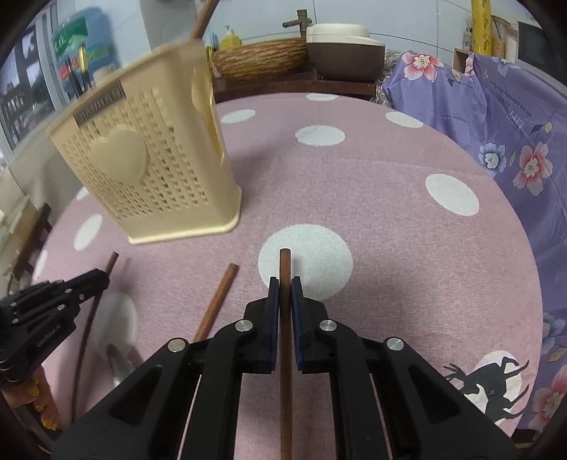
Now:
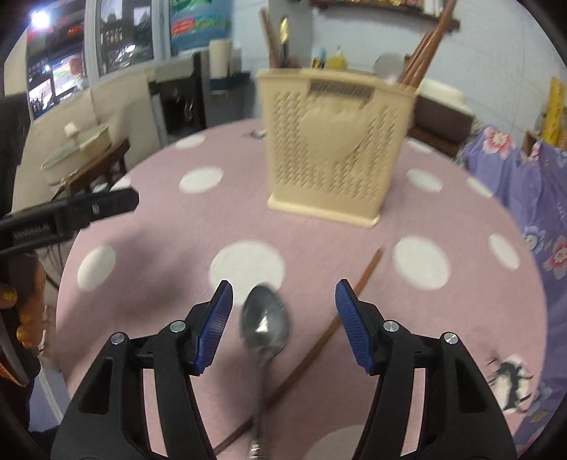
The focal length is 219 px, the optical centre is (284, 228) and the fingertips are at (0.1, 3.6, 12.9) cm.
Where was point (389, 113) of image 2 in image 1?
[149, 100]
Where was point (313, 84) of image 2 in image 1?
[76, 118]
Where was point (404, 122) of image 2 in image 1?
[175, 97]
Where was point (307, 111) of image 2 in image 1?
[89, 147]
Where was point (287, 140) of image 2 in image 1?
[96, 183]
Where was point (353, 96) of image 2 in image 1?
[110, 106]
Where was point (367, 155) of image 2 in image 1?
[161, 161]
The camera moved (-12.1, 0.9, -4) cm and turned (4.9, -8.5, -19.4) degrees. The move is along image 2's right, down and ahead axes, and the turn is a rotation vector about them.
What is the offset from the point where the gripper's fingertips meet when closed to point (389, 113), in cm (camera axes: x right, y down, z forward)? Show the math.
Same point in image 1: (149, 100)
Lens distortion: too large to triangulate
Depth by eye ≈ 14.6 cm
Right of the camera ≈ 8.6 cm
Down from the camera ≈ -9.5 cm
Offset = (right, down, depth) - fingertips = (8.6, -9.5, 14.6) - (0.1, 3.6, 12.9) = (8.5, -13.1, 1.7) cm
Between the fingers? no
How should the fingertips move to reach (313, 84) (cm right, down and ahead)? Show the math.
Same point in image 1: (76, 118)
Lens distortion: too large to triangulate
Depth by eye ≈ 14.9 cm
Right of the camera ≈ 2.4 cm
Down from the camera ≈ -11.8 cm
Offset = (right, down, depth) - fingertips = (2.4, -11.8, 14.9) - (0.1, 3.6, 12.9) = (2.3, -15.4, 2.0) cm
Between the fingers? no
